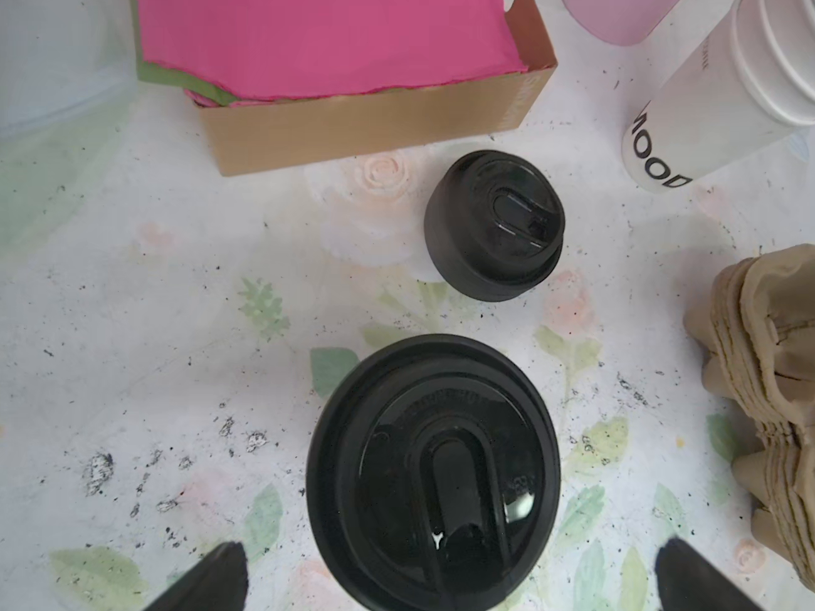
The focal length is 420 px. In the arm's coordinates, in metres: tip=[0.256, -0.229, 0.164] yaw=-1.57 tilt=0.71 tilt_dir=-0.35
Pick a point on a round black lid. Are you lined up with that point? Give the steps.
Round black lid: at (434, 480)
Where the gripper would land if lowered straight down: (425, 531)
Offset right in the picture: about 0.003 m
Offset up in the picture: about 0.014 m
Picture right, in the arm's axes = (cos(yaw), sin(yaw)) = (cos(-1.57), sin(-1.57)) = (0.001, -1.000)
Picture up, in the arm's axes = (-sin(yaw), cos(yaw)) = (1.000, 0.001)
Move = offset right * picture right + offset up * picture up = 0.003 * (0.001, -1.000) + 0.014 * (1.000, 0.001) = (0.014, -0.003) m
Goal = tip + move = (0.256, -0.229) + (0.014, -0.003) = (0.270, -0.232) m
Distance to move = sqrt(0.014^2 + (-0.003)^2) = 0.014 m
Lined up (within 0.02 m)? 0.014 < 0.02, so yes
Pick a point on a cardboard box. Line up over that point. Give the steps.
Cardboard box: at (375, 121)
Where the gripper would land if lowered straight down: (425, 531)
Offset right in the picture: about -0.011 m
Offset up in the picture: about 0.189 m
Picture right, in the arm's axes = (cos(yaw), sin(yaw)) = (cos(-1.57), sin(-1.57)) = (0.001, -1.000)
Picture up, in the arm's axes = (-sin(yaw), cos(yaw)) = (1.000, 0.001)
Move = offset right * picture right + offset up * picture up = -0.011 * (0.001, -1.000) + 0.189 * (1.000, 0.001) = (0.189, 0.011) m
Goal = tip + move = (0.256, -0.229) + (0.189, 0.011) = (0.445, -0.218) m
Distance to move = sqrt(0.189^2 + 0.011^2) = 0.189 m
Lined up before the move (within 0.02 m)? 0.189 >= 0.02, so no
